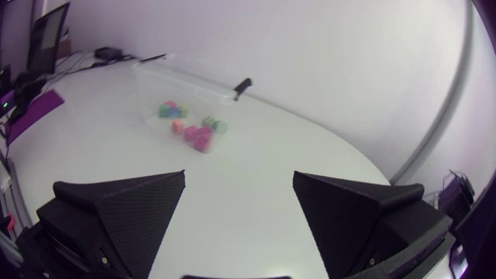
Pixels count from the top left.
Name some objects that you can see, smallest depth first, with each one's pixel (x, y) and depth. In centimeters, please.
1. clear plastic bin: [180, 98], 36.5 cm
2. green cube: [208, 122], 38.1 cm
3. green cube: [218, 126], 39.6 cm
4. blue cube: [174, 112], 39.7 cm
5. pink cube: [205, 132], 40.1 cm
6. green cube: [164, 110], 40.6 cm
7. pink cube: [190, 134], 42.1 cm
8. pink cube: [201, 144], 42.6 cm
9. pink cube: [177, 129], 42.6 cm
10. black power adapter: [105, 53], 78.3 cm

